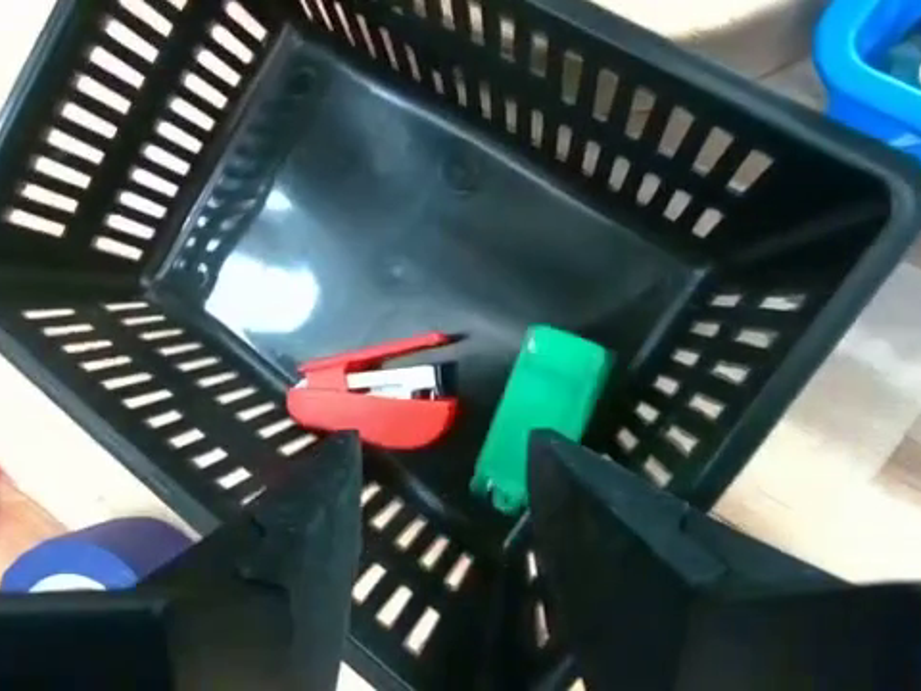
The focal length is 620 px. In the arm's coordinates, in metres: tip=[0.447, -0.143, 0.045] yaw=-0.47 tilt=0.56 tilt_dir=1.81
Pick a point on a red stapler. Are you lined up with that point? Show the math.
Red stapler: at (392, 404)
Where the gripper would land: (489, 440)
Error right in the image ≈ -0.021 m
Error up in the image ≈ 0.007 m
Image right, in the arm's axes = (cos(yaw), sin(yaw)) = (cos(-0.47), sin(-0.47)) = (0.892, -0.453)
Image up, in the arm's axes = (-sin(yaw), cos(yaw)) = (0.453, 0.892)
Move = error right × image right + error up × image up = -0.021 × (0.892, -0.453) + 0.007 × (0.453, 0.892) = (-0.016, 0.016) m
Goal = tip + move = (0.447, -0.143) + (-0.016, 0.016) = (0.431, -0.127) m
Length of the move = √((-0.016)² + 0.016²) = 0.023 m
Lined up (within 0.02 m)? 0.023 ≥ 0.02, so no
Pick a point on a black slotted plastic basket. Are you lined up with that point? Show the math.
Black slotted plastic basket: at (290, 181)
Where the gripper would land: (489, 440)
Error right in the image ≈ -0.055 m
Error up in the image ≈ 0.065 m
Image right, in the arm's axes = (cos(yaw), sin(yaw)) = (cos(-0.47), sin(-0.47)) = (0.892, -0.453)
Image up, in the arm's axes = (-sin(yaw), cos(yaw)) = (0.453, 0.892)
Move = error right × image right + error up × image up = -0.055 × (0.892, -0.453) + 0.065 × (0.453, 0.892) = (-0.020, 0.083) m
Goal = tip + move = (0.447, -0.143) + (-0.020, 0.083) = (0.427, -0.060) m
Length of the move = √((-0.020)² + 0.083²) = 0.085 m
Lined up (within 0.02 m)? 0.085 ≥ 0.02, so no
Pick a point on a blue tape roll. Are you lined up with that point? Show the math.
Blue tape roll: at (102, 557)
Where the gripper would land: (489, 440)
Error right in the image ≈ -0.099 m
Error up in the image ≈ -0.033 m
Image right, in the arm's axes = (cos(yaw), sin(yaw)) = (cos(-0.47), sin(-0.47)) = (0.892, -0.453)
Image up, in the arm's axes = (-sin(yaw), cos(yaw)) = (0.453, 0.892)
Move = error right × image right + error up × image up = -0.099 × (0.892, -0.453) + (-0.033) × (0.453, 0.892) = (-0.103, 0.015) m
Goal = tip + move = (0.447, -0.143) + (-0.103, 0.015) = (0.344, -0.128) m
Length of the move = √((-0.103)² + 0.015²) = 0.104 m
Lined up (within 0.02 m)? 0.104 ≥ 0.02, so no
